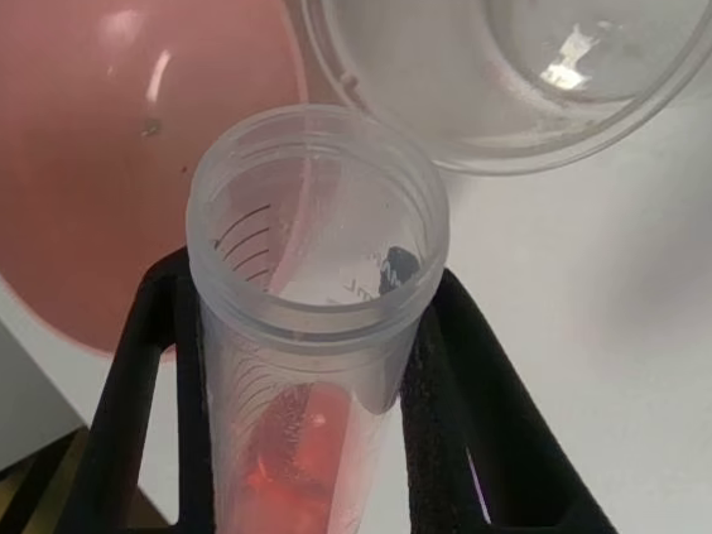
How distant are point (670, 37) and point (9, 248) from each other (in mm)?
220

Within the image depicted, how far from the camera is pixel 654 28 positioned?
0.244m

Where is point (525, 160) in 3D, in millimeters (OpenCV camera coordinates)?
(52, -33, 270)

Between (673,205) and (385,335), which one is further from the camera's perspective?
(673,205)

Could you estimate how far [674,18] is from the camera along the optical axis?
0.242 meters

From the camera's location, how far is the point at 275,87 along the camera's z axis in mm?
286

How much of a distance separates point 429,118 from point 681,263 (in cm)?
8.9

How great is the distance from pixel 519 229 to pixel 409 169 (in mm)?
170

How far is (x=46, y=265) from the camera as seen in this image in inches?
11.15

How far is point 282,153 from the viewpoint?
0.385ft

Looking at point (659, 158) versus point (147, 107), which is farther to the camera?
point (147, 107)

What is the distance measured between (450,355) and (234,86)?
21.1cm

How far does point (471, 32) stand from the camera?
265 mm

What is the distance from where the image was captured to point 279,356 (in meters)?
0.103

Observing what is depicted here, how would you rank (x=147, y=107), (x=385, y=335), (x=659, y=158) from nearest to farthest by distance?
(x=385, y=335)
(x=659, y=158)
(x=147, y=107)

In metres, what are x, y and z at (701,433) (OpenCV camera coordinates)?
(0.104, 0.051, 0.264)

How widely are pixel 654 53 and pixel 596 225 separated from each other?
0.170 ft

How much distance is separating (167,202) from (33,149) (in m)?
0.054

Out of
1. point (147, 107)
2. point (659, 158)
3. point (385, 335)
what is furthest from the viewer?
point (147, 107)

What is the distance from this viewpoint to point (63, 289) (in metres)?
0.280

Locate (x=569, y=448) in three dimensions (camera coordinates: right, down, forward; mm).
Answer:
(70, 61, 284)

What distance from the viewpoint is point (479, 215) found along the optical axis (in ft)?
0.924
